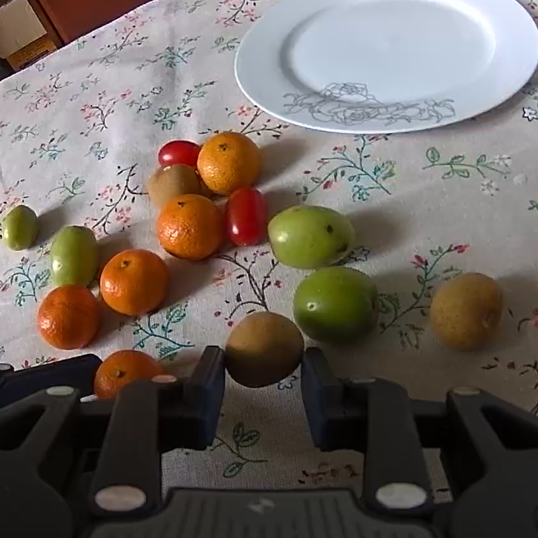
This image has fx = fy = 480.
Is it false that the white plate at <392, 50> sits right of the photo's centre?
[1] no
[2] yes
Answer:
1
Which way should the gripper drift, right or left, to bump into the white plate at <392, 50>?
[1] left
[2] right
Answer:
2
